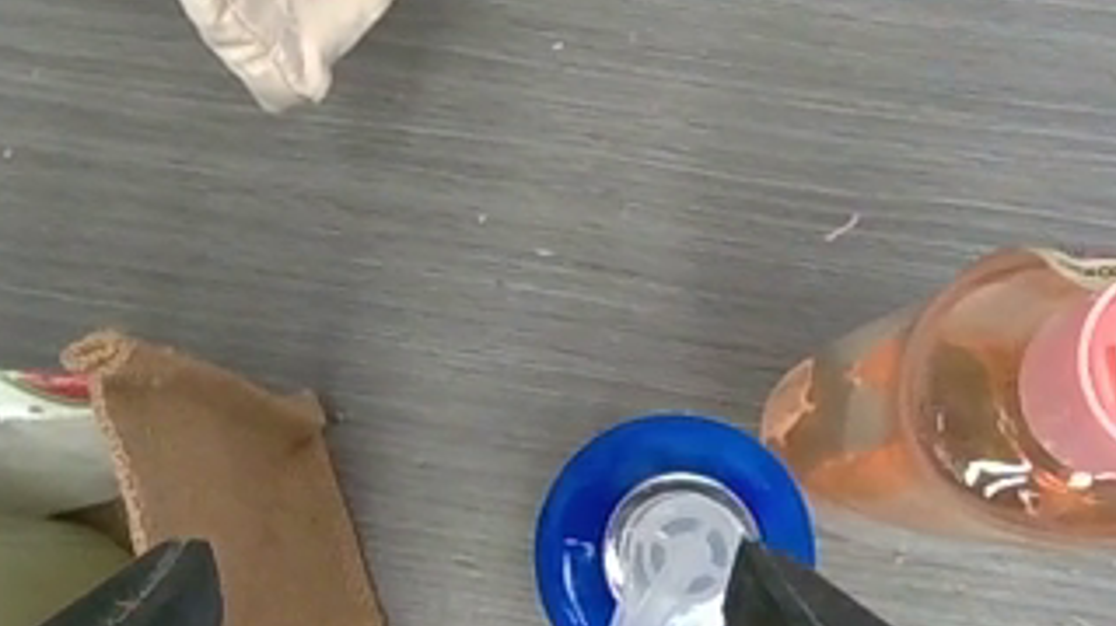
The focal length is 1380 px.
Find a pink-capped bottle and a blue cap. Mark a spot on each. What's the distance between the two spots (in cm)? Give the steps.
Pink-capped bottle: at (1086, 403), depth ~ 19.8 cm
Blue cap: at (673, 445), depth ~ 26.5 cm
Difference in the image plane ~ 5.2 cm
Depth difference = 26.5 - 19.8 = 6.7 cm
Total distance = sqrt(difference in the image plane**2 + depth difference**2) = sqrt(5.2**2 + 6.7**2) = 8.5 cm
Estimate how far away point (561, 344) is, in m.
0.41
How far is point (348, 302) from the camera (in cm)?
41.7
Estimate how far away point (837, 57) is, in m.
0.41
